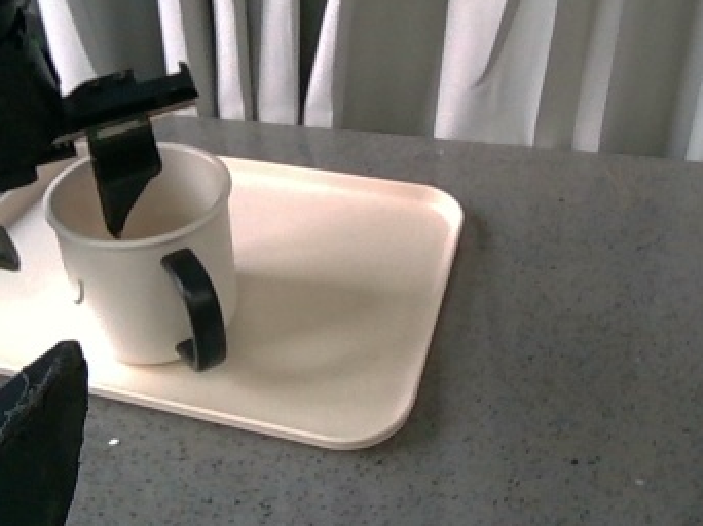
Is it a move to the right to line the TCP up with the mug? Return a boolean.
False
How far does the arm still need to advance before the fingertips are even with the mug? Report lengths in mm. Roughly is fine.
240
